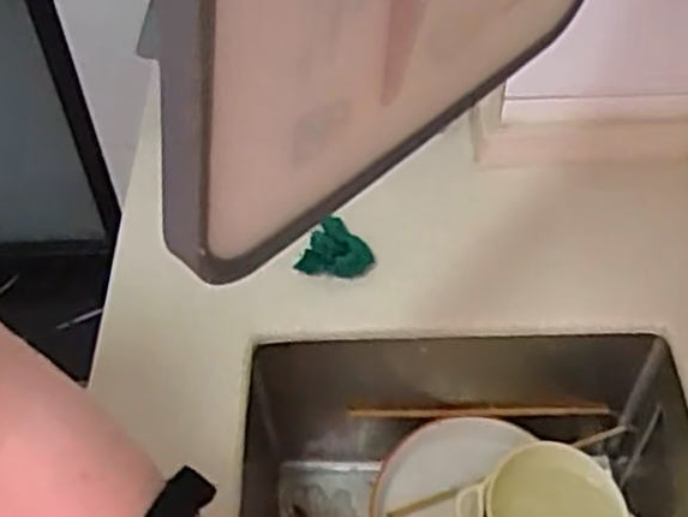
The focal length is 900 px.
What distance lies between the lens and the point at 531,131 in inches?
31.46

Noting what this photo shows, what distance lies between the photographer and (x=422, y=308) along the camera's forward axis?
73.0cm

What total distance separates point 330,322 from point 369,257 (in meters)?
0.066

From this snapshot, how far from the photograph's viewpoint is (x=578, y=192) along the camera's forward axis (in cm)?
80.4

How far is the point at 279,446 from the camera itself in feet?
2.878

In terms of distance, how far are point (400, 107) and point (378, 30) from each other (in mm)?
72

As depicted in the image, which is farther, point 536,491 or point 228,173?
point 536,491

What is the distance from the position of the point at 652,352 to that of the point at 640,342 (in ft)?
0.063

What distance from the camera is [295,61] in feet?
1.162

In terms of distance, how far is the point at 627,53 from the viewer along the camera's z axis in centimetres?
77.4

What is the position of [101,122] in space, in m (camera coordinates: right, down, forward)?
(-0.307, -0.173, 1.155)

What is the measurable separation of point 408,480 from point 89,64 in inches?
24.36

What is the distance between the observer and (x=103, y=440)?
0.405m

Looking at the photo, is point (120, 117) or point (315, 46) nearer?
point (315, 46)

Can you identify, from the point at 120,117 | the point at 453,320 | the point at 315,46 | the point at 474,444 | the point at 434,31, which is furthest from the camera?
the point at 120,117

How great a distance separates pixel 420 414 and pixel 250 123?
1.702ft

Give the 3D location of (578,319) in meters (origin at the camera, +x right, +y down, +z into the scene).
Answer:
(0.189, 0.049, 0.724)

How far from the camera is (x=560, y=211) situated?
30.85 inches

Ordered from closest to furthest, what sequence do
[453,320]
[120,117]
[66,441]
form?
[66,441], [453,320], [120,117]

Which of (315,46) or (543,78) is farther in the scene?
(543,78)

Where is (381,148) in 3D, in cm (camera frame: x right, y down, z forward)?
(1.9, -5.7, 46.7)

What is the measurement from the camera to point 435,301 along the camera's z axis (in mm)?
738

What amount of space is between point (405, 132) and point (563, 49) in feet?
1.159
